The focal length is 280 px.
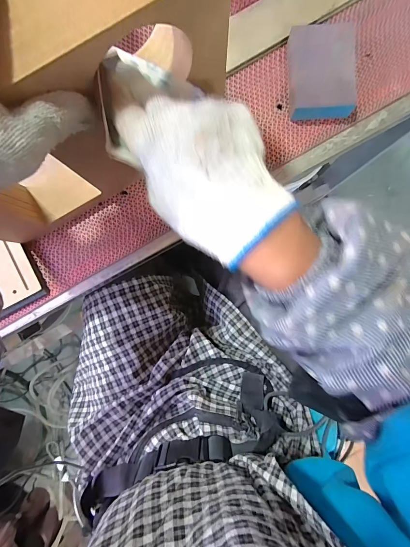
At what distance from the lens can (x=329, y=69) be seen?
0.323 m

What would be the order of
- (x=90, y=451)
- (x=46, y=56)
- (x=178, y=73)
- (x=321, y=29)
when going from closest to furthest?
(x=46, y=56) → (x=178, y=73) → (x=321, y=29) → (x=90, y=451)

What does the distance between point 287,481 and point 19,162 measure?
29.9 cm

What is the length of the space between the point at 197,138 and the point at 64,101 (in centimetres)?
8.8

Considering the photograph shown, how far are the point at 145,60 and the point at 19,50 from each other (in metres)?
0.115

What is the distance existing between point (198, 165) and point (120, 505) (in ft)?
1.031

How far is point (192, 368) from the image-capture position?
0.407m

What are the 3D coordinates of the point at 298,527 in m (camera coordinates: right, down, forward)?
(0.070, 0.191, 0.213)

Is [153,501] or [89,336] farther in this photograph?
[89,336]

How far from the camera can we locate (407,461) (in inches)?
7.60

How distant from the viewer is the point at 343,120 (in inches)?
13.55

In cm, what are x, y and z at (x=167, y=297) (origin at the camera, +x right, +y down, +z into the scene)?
(-5.9, 3.8, 43.9)

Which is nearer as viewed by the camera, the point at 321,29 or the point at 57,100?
the point at 57,100

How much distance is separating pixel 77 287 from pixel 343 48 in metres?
0.419

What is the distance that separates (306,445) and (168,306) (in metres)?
0.263

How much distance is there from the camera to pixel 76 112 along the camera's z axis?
0.612 feet

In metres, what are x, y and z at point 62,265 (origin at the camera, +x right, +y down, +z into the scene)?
(-0.179, -0.009, 0.356)

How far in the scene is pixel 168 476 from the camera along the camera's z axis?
288 millimetres

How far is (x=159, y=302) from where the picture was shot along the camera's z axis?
0.427 m

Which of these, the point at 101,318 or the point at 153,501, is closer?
the point at 153,501

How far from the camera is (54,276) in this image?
14.03 inches

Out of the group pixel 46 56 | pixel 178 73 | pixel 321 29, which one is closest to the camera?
pixel 46 56

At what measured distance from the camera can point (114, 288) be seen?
407mm
